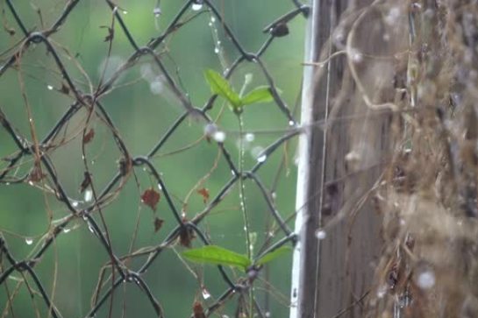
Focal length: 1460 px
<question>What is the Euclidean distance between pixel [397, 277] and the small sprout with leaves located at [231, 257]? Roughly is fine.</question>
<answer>12 cm</answer>
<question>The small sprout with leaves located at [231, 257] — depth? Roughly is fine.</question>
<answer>95 cm</answer>
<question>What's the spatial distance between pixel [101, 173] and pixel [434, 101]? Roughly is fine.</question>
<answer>42 cm</answer>
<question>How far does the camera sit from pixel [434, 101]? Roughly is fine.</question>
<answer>82 cm</answer>
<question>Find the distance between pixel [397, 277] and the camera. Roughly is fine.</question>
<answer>89 cm</answer>
